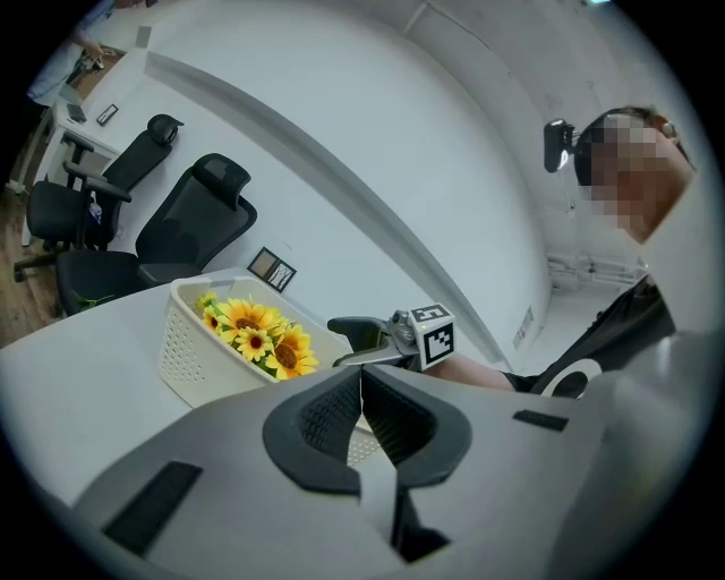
- How much more remote from the camera is the surface at x=418, y=144 than the surface at x=253, y=142 (centimeters)? Round it. Return JSON.
- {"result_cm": 14}
- how far away is the flowers at x=258, y=335 from the camera in this shot
(Unit: centimeters) Round it. Return JSON.
- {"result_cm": 15}
- What's the camera depth reading for the surface at x=361, y=279 (centimeters)? Round it. Return JSON.
- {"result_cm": 102}
